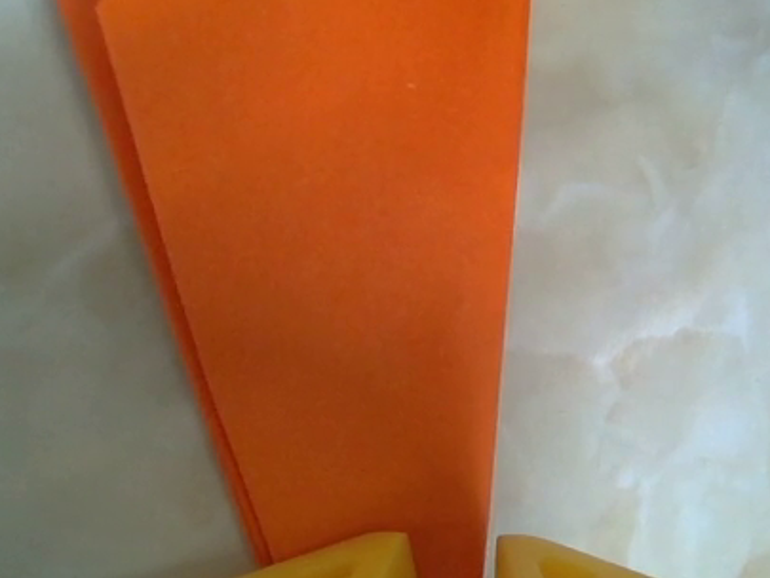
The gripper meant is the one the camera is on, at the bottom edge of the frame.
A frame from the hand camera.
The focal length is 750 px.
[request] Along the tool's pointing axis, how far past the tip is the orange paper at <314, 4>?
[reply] 18 millimetres
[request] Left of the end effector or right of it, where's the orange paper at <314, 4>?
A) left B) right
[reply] A)
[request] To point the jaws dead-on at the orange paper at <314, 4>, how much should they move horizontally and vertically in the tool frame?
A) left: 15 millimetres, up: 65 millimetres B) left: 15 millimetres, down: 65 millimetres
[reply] A)
